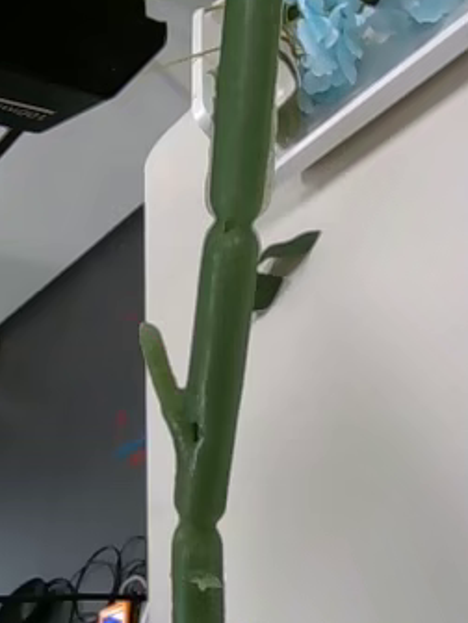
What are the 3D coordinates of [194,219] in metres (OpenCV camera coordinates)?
(-0.046, -0.105, 0.833)

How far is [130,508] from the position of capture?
1949 mm

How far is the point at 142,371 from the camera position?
2276 millimetres

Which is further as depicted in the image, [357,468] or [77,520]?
[77,520]

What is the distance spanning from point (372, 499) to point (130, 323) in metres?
2.095

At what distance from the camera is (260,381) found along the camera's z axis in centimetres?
59.5

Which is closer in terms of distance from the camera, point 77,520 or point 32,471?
point 77,520

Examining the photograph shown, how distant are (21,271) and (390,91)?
8.777 feet

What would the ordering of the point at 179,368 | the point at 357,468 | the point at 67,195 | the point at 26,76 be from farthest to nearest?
the point at 67,195, the point at 179,368, the point at 357,468, the point at 26,76

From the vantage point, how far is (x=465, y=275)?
50.4 centimetres

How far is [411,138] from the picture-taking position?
63.1 cm

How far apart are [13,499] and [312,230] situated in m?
2.048

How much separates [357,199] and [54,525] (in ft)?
5.901

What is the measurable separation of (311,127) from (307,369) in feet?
0.908

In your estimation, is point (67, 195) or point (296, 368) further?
point (67, 195)

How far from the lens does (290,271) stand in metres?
0.648

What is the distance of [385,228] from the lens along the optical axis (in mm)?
590

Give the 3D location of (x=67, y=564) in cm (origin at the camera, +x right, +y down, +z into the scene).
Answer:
(-46.0, 70.1, 200.5)

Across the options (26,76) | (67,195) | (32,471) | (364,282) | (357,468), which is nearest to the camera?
(26,76)

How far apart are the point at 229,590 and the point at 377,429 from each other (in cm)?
14.9

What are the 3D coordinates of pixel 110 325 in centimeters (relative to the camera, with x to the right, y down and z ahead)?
(-44.2, 4.9, 259.7)

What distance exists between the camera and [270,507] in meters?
0.513

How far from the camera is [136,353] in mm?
2367
